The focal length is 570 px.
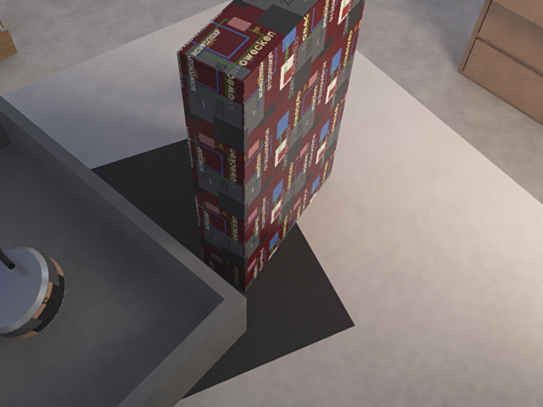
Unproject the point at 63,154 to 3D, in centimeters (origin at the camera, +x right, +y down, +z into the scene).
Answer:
(-22.4, -5.3, 60.7)

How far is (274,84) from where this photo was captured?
1.329 feet

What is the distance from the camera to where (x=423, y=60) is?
2117 millimetres

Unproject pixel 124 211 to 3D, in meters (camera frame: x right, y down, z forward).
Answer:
(-0.148, 0.008, 0.568)

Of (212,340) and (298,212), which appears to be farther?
(298,212)

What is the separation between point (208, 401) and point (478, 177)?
0.418 m

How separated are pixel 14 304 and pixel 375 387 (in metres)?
0.349

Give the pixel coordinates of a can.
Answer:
[19, 294]

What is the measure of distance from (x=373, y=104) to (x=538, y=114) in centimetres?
137.9

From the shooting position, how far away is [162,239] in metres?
0.551

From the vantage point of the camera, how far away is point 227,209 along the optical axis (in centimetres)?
49.3

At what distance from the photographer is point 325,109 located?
54.8cm

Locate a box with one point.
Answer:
(263,121)

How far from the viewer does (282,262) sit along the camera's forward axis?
628 millimetres

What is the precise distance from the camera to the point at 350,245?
646 millimetres

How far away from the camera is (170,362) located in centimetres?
48.3

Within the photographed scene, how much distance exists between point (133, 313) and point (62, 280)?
8.1 centimetres
